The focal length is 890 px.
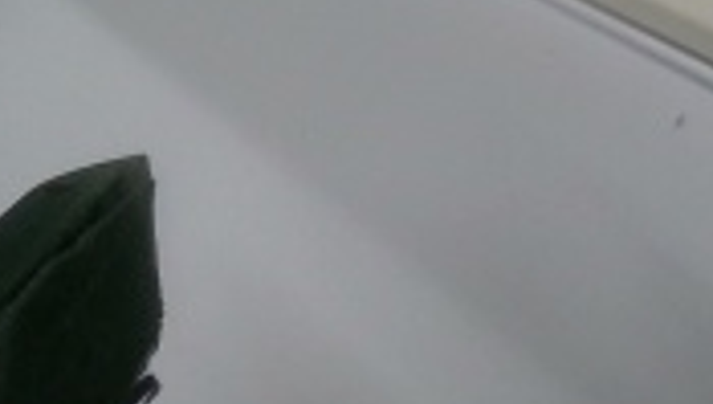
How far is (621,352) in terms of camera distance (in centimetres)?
16.0

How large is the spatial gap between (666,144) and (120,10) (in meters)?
0.150

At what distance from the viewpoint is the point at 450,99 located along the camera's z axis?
208mm

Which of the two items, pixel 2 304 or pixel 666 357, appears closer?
pixel 2 304

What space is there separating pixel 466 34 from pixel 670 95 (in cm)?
5.3

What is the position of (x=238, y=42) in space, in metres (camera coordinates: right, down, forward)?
(-0.030, -0.042, 0.232)

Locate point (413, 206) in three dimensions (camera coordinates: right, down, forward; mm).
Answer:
(12, 1, 188)

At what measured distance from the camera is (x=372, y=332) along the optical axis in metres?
0.169

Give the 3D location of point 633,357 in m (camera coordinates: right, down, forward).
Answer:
(0.050, 0.028, 0.158)

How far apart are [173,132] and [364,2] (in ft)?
0.210

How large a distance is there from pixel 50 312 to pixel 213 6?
0.596ft

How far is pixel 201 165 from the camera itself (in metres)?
0.203

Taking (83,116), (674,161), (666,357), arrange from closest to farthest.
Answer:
(666,357)
(674,161)
(83,116)

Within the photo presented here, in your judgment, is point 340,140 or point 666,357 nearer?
point 666,357

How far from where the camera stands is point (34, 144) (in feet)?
0.704

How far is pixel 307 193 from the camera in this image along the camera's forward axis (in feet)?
0.637

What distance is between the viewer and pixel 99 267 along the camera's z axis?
0.268ft

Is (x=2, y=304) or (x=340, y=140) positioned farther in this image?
(x=340, y=140)

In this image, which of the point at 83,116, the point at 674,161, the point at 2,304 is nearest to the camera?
the point at 2,304

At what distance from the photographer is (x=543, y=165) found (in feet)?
0.627

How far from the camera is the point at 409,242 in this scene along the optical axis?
0.596 feet

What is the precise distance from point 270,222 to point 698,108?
0.326 feet
